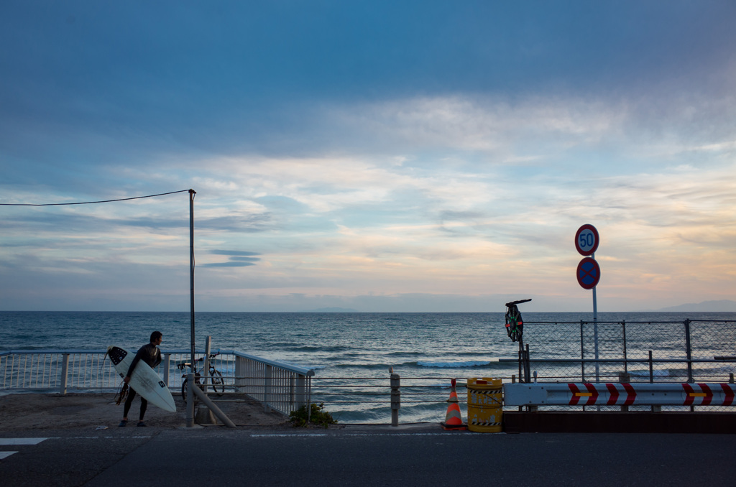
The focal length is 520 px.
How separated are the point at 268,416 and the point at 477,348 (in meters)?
40.5

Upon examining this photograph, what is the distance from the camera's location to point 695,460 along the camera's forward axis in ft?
21.2

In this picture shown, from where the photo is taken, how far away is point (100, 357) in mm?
37375

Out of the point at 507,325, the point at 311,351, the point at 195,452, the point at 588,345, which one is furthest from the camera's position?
the point at 311,351

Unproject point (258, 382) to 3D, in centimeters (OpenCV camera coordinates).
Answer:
(-255, 324, 1209)

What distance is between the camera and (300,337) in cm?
6297

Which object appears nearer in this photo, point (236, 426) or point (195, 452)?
point (195, 452)

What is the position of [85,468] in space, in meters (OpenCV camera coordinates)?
(-3.34, 2.66, 6.12)

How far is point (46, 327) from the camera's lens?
77062 millimetres

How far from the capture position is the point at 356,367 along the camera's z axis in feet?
109

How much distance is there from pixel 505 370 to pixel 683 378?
43.5ft

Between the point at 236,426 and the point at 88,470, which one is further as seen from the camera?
the point at 236,426

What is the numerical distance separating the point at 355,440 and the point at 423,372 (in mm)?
24085

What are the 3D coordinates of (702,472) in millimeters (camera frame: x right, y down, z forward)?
(3815, 2610, 5918)

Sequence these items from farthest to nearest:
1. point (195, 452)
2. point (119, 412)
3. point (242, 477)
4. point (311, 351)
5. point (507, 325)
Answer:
point (311, 351) → point (119, 412) → point (507, 325) → point (195, 452) → point (242, 477)

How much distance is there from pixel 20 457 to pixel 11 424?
4046mm

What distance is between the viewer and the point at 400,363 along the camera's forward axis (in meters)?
36.0

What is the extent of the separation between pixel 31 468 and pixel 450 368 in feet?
95.1

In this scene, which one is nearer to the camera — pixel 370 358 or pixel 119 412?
pixel 119 412

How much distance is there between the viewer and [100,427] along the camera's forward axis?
8875mm

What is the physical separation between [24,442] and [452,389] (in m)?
6.96

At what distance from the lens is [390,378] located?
923cm

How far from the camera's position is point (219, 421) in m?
10.1
